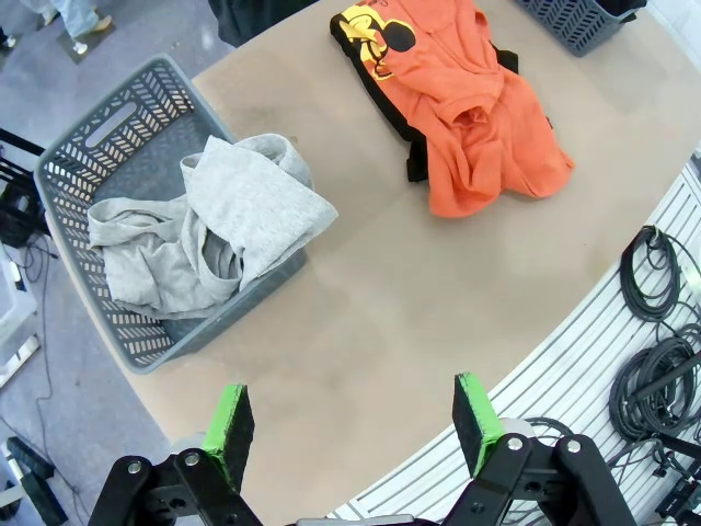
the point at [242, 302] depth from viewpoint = 400mm
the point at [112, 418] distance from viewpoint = 1283mm
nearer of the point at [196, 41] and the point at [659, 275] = the point at [659, 275]
